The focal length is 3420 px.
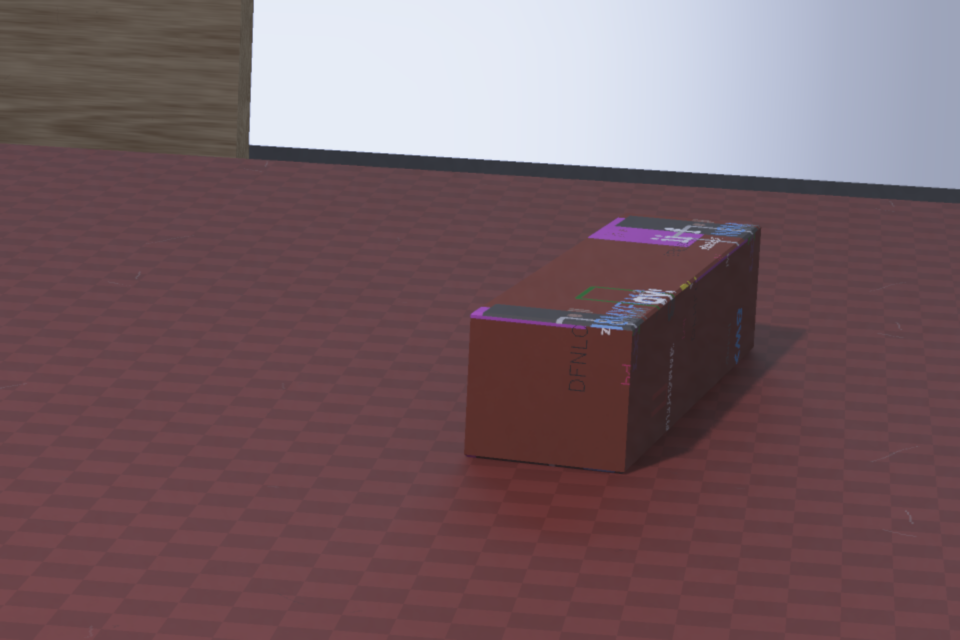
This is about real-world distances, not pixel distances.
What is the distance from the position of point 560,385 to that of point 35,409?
156mm

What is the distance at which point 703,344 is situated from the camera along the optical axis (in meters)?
1.031

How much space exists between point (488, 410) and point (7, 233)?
1.191 feet

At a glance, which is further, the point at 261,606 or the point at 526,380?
the point at 526,380

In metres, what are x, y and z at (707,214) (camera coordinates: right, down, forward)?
(0.091, -0.042, 1.373)

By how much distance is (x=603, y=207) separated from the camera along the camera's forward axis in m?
1.378

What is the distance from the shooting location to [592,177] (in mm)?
5600

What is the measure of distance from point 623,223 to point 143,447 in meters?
0.216

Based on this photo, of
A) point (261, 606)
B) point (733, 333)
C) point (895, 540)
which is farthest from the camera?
point (733, 333)

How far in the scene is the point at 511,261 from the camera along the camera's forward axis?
4.101ft

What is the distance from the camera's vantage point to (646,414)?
960 mm

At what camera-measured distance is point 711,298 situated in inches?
40.78

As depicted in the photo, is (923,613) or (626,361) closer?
(923,613)

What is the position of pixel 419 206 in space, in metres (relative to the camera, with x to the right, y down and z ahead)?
(-0.024, -0.045, 1.360)

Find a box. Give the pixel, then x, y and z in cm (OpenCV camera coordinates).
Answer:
[610, 342], at (3.6, 0.6, 93.3)

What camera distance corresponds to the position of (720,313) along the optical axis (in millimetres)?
1052

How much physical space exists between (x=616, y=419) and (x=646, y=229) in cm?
16.1

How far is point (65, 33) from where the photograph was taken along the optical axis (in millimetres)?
3772
